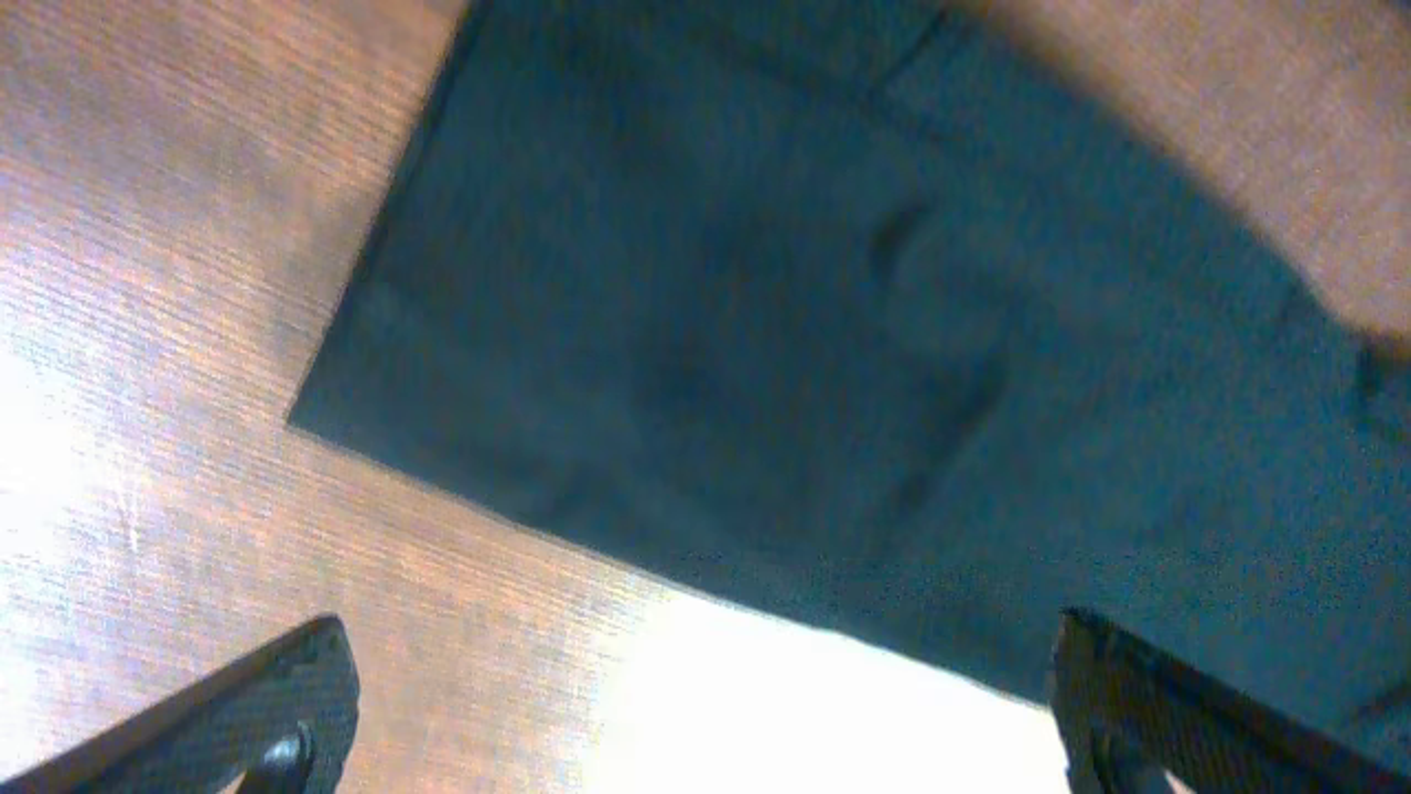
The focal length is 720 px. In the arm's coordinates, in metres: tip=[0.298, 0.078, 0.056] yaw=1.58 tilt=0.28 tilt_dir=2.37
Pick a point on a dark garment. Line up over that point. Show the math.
Dark garment: at (805, 320)
Spot straight below the gripper: (642, 474)
Offset right in the image ≈ 0.036 m
Offset up in the image ≈ 0.034 m
Image right, in the arm's axes = (cos(yaw), sin(yaw)) = (cos(1.58), sin(1.58)) = (-0.009, 1.000)
Image up, in the arm's axes = (-sin(yaw), cos(yaw)) = (-1.000, -0.009)
Move = offset right × image right + offset up × image up = 0.036 × (-0.009, 1.000) + 0.034 × (-1.000, -0.009) = (-0.034, 0.036) m
Target = tip + move = (0.298, 0.078) + (-0.034, 0.036) = (0.264, 0.114) m
Distance to move = √((-0.034)² + 0.036²) = 0.050 m
Lined up already (within 0.02 m)? 0.050 ≥ 0.02, so no
